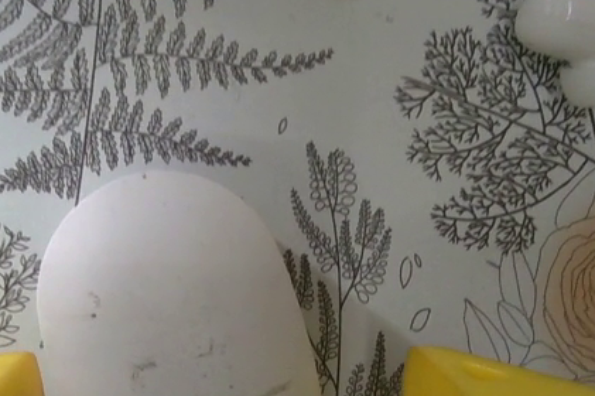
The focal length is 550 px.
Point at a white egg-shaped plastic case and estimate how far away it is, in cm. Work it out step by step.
Position in the image: (177, 348)
Endpoints: (46, 361), (304, 327)
Span in pixels = √((304 - 46)² + (361 - 327)²) = 260 px
True span ≈ 4.3 cm
Depth = focal length · true span / span in pixels = 550 · 4.3 / 260 = 9.1 cm
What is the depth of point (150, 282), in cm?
8.6
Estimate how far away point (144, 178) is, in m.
0.094
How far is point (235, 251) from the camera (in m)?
0.090
